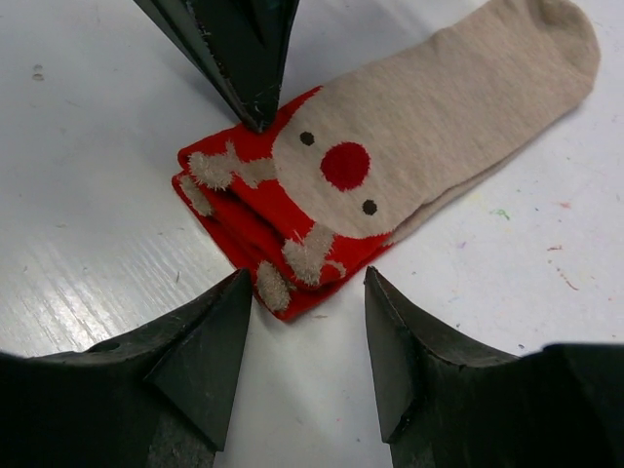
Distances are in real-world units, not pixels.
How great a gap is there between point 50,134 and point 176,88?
5.8 cm

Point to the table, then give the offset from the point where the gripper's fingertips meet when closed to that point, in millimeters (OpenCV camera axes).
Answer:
(88, 195), offset (-90, -33, 7)

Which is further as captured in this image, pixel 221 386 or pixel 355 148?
pixel 355 148

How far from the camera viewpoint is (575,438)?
0.100ft

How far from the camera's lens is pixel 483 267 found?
17.8cm

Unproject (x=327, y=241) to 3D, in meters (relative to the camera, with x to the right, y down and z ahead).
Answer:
(0.003, 0.004, 0.160)

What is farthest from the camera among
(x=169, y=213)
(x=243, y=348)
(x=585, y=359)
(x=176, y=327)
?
(x=169, y=213)

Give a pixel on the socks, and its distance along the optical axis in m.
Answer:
(439, 107), 0.200 m

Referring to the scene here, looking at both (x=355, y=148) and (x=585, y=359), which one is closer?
(x=585, y=359)

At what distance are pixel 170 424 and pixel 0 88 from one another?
175mm

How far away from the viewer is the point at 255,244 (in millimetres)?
154

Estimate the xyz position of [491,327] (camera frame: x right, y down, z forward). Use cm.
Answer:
(7.6, 4.2, 16.9)

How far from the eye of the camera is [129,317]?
0.472ft

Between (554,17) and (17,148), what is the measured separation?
294 millimetres

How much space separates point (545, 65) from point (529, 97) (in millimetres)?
27

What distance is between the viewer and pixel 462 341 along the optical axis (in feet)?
0.262

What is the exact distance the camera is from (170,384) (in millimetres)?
72

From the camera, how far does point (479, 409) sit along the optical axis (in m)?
0.048

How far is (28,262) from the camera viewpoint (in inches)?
5.66
